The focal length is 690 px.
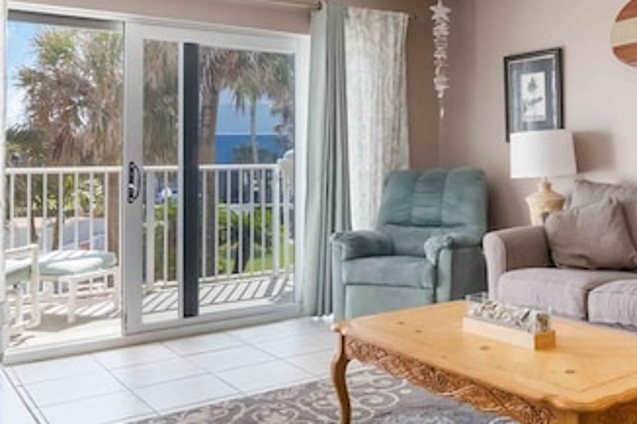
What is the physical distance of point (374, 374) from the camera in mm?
3480

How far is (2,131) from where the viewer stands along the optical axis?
3775 mm

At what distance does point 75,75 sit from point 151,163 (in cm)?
90

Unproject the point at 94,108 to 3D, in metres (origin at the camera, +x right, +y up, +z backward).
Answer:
(-1.52, 0.72, -4.86)

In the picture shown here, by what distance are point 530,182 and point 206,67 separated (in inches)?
90.8

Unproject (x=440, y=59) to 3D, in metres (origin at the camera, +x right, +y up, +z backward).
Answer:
(0.94, 1.17, -5.16)

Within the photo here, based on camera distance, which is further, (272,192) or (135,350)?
(272,192)

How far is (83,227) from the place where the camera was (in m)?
5.04

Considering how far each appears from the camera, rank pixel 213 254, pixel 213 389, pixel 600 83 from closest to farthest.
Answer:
pixel 213 389
pixel 600 83
pixel 213 254

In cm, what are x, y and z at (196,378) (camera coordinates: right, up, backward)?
(-61, -84, -359)

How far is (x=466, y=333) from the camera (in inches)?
97.7

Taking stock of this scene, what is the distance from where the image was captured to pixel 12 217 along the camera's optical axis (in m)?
4.83

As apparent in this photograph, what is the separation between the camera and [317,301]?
189 inches

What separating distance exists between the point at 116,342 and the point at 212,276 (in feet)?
2.68

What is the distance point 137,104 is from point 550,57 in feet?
8.67

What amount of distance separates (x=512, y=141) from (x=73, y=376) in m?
2.79

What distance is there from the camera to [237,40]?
4614 millimetres

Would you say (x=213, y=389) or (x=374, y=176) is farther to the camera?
(x=374, y=176)

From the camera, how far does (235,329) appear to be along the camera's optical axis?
4.61 m

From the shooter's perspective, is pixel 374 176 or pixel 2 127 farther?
pixel 374 176

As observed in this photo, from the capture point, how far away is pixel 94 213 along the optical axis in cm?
506

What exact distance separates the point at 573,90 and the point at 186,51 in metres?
2.49

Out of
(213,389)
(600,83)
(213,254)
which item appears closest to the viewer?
(213,389)
